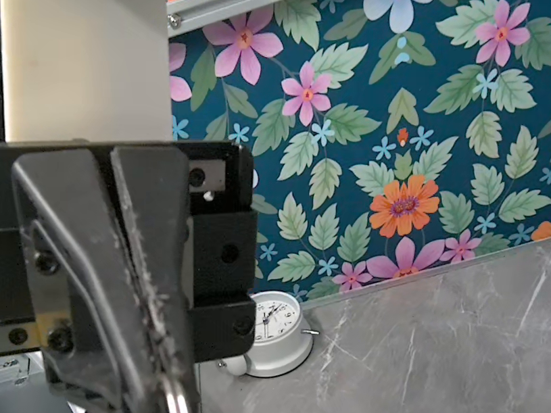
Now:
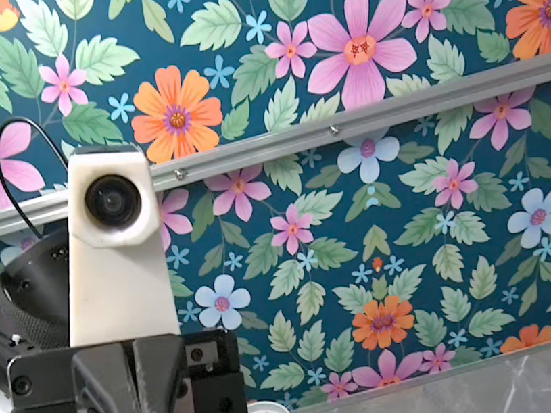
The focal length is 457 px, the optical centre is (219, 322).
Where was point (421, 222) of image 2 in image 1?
[458, 84]
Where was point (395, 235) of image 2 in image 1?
[426, 101]
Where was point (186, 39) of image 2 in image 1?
out of view
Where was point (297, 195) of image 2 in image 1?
[314, 50]
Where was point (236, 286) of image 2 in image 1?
hidden
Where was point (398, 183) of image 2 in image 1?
[435, 33]
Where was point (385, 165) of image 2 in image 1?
[420, 8]
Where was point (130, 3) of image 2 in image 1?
out of view
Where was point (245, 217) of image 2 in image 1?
[252, 80]
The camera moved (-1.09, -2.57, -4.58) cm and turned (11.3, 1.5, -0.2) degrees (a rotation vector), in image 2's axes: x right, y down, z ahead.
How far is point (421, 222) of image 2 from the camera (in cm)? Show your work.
In image 1: (458, 84)
Lens distortion: small, but non-square pixels can throw off triangulation
Estimated depth: about 70.1 cm
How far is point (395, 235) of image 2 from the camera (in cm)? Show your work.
In image 1: (426, 101)
Lens distortion: small, but non-square pixels can throw off triangulation
Estimated depth: about 70.5 cm
